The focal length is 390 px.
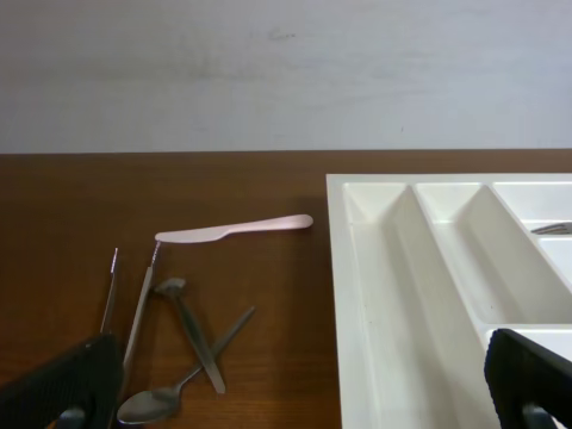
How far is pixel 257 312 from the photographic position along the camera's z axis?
13.16 inches

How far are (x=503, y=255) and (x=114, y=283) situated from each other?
0.371 meters

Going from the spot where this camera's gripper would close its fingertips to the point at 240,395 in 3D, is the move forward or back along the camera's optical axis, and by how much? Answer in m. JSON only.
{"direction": "forward", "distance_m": 0.175}

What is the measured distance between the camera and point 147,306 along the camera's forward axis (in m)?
0.346

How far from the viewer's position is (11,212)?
0.502 metres

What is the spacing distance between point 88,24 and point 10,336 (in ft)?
1.452

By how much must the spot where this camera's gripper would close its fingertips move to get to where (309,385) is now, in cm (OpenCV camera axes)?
(1.2, 8.7, 17.8)

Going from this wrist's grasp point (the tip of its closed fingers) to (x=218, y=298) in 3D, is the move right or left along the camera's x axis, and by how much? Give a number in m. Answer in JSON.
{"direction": "left", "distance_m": 0.064}

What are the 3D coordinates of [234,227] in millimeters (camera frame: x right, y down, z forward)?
(-57, 14, 438)

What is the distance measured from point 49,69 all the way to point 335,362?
1.968 ft

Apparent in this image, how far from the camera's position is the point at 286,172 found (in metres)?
0.566

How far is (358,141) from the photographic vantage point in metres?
0.622

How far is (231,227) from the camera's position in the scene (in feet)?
1.439

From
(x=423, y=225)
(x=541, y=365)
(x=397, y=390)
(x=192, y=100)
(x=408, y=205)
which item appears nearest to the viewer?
(x=541, y=365)

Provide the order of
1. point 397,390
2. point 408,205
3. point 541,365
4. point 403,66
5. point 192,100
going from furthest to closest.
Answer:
point 192,100 → point 403,66 → point 408,205 → point 397,390 → point 541,365

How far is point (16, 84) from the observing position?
61.3 centimetres

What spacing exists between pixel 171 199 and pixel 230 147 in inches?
6.68

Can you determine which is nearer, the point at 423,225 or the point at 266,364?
the point at 266,364

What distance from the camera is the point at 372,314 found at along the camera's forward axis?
1.076 feet

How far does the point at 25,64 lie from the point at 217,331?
0.541m

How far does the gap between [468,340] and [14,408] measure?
0.855 ft

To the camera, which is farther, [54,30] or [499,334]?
[54,30]

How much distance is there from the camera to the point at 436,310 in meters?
0.308

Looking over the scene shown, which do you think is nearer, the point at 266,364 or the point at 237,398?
the point at 237,398

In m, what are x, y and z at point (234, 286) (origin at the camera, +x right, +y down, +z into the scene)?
(-0.048, 0.067, 0.363)

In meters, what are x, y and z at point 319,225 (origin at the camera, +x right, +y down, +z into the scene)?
(0.039, 0.013, 0.441)

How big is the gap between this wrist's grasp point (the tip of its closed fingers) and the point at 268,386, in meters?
0.200
